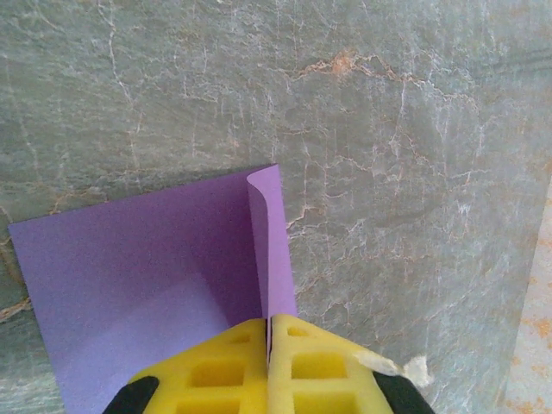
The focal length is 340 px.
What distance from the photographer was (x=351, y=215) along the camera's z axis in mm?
186

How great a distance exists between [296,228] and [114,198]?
0.269ft

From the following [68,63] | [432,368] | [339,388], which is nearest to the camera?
[339,388]

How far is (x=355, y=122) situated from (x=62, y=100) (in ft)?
0.440

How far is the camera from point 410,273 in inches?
9.68

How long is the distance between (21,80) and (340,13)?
135mm

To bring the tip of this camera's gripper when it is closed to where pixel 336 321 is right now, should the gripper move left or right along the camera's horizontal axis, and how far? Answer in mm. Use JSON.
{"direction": "right", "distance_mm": 35}

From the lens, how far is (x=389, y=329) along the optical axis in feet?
0.771

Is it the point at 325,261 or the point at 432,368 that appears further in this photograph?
the point at 432,368

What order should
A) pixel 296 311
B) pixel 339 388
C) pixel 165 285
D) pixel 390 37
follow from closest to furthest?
pixel 339 388 → pixel 165 285 → pixel 296 311 → pixel 390 37

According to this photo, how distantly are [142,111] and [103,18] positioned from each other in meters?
0.027

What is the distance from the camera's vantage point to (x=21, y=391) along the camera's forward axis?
3.65 inches

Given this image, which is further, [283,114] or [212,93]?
[283,114]

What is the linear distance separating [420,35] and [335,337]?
0.208 m

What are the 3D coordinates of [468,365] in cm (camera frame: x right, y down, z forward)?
(22.1, 17.7, 37.7)

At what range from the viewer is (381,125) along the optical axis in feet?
0.640

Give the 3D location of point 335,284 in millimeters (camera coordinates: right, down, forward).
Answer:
(34, 41, 184)

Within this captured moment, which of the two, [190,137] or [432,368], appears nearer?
[190,137]

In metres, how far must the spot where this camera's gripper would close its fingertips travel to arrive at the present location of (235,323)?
0.048

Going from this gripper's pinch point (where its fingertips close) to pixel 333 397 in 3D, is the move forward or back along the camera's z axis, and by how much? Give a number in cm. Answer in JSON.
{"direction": "back", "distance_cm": 3.6}

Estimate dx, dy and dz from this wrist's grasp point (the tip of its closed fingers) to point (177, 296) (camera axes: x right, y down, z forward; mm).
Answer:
(-34, -4, 25)

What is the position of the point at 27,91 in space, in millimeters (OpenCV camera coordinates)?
(-62, -29, 85)

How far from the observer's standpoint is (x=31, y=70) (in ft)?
0.279

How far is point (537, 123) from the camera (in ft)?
1.457

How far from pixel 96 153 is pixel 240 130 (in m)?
0.052

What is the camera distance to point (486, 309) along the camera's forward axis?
396 millimetres

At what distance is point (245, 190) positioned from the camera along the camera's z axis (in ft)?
0.436
